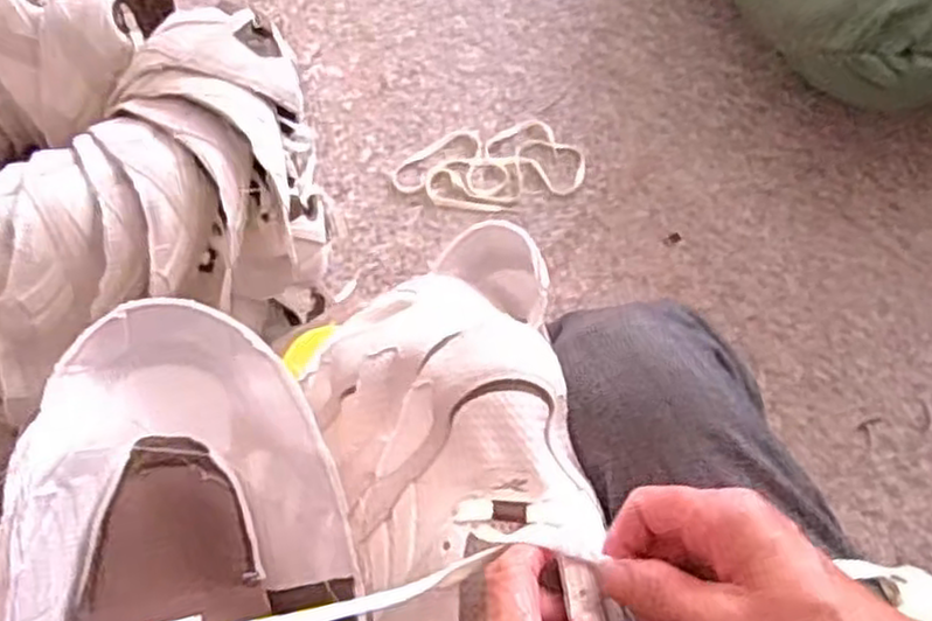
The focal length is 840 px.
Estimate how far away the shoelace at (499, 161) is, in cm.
103.6
